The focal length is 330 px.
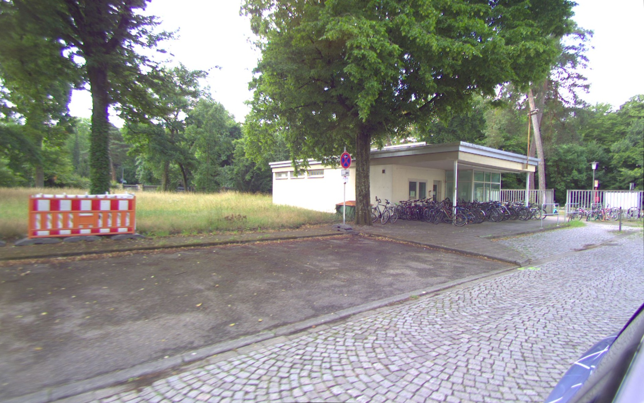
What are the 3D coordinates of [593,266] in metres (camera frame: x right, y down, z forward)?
(6.57, 1.57, 7.92)

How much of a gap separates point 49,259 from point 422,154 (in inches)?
606

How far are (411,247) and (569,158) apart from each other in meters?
60.7

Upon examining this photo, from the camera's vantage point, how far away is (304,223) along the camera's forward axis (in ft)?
44.2

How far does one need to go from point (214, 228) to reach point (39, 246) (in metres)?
4.37

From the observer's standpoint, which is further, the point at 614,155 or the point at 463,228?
the point at 614,155

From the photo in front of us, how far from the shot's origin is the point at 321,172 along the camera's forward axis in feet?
78.5

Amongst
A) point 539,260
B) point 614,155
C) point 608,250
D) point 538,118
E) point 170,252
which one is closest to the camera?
point 170,252

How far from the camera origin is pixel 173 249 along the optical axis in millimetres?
7976

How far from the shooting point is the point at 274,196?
29.1 metres

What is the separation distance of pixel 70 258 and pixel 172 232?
10.3ft

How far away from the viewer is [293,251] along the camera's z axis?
8401 millimetres

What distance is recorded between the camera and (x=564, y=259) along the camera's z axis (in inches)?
354

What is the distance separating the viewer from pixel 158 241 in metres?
8.27

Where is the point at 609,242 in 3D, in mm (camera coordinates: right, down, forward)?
(11245, 1652, 12825)

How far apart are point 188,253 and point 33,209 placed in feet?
12.0

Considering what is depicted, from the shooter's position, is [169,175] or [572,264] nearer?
[572,264]

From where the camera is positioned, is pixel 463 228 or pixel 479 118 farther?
pixel 479 118

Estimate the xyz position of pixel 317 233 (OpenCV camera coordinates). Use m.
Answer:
(-0.02, 1.14, 11.09)

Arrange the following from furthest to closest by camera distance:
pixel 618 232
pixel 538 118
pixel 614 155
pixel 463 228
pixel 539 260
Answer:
pixel 614 155
pixel 538 118
pixel 618 232
pixel 463 228
pixel 539 260

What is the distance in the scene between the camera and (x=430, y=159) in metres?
16.8

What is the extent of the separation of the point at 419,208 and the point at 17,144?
27963 millimetres

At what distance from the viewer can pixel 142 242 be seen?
824 centimetres
